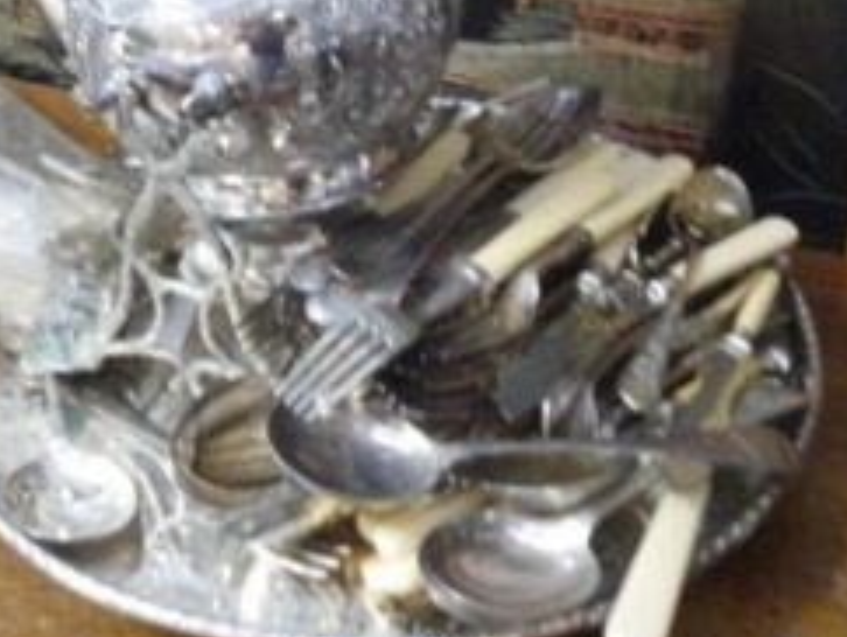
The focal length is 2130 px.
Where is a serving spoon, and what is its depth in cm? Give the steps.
Position in the image: (428, 467)
Opposite edges: (274, 453), (792, 453)
Span in the image = 792 − 274 = 518 px
Physical span ≈ 21.3 cm
Distance from the camera = focal length × physical span / span in the image = 2130 × 21.3 / 518 = 87.6 cm
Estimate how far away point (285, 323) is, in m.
0.929
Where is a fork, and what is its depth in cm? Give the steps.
Position in the image: (467, 278)
Opposite edges: (278, 390), (680, 159)
Span in the image = √((680 − 278)² + (390 − 159)²) = 464 px
Physical span ≈ 19.6 cm
Distance from the camera = focal length × physical span / span in the image = 2130 × 19.6 / 464 = 90.0 cm
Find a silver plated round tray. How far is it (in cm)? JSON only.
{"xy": [211, 551], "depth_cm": 87.9}
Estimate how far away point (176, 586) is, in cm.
86.3
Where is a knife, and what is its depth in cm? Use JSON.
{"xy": [684, 498], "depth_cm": 85.3}
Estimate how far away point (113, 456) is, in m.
0.935
